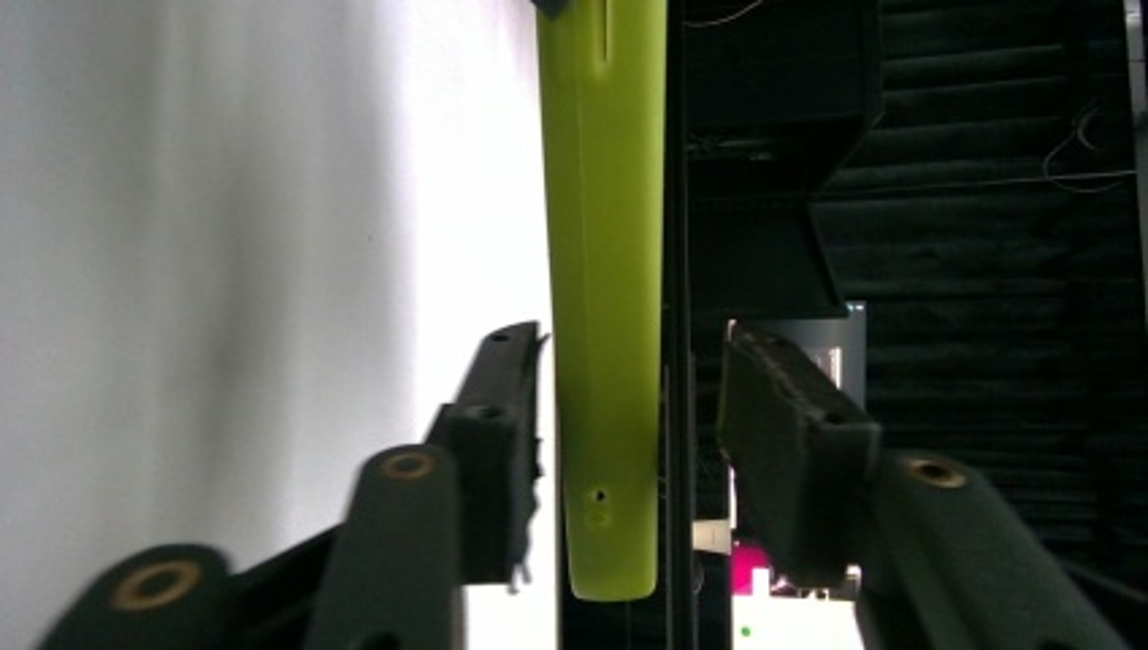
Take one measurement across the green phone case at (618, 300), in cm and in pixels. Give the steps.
Actual size ≈ 1.6 cm
Opposite edges: (553, 300), (659, 300)
Size in pixels = 659 - 553 = 106 px
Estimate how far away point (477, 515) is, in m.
0.076
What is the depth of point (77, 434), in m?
0.097
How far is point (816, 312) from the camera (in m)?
1.244
